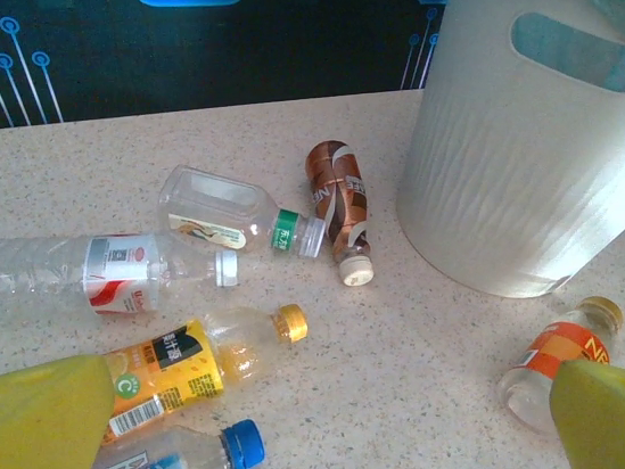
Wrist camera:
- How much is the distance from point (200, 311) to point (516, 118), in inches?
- About 12.2 inches, straight-line.
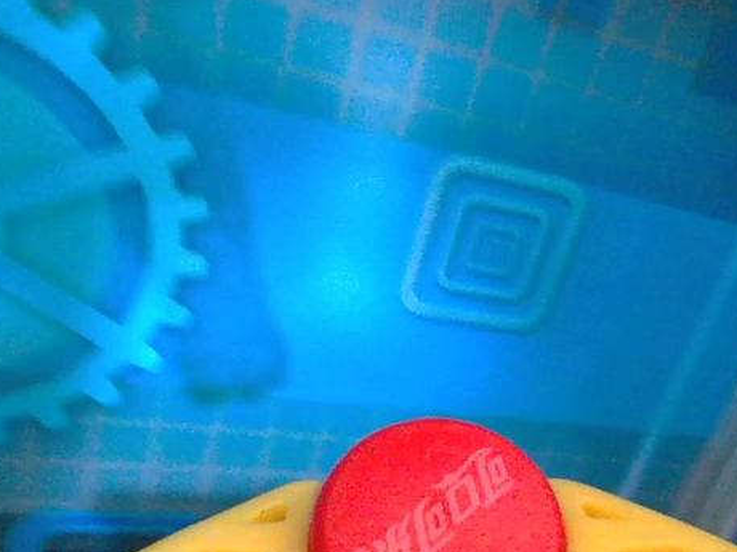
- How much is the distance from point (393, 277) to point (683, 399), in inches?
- About 11.2 inches, straight-line.
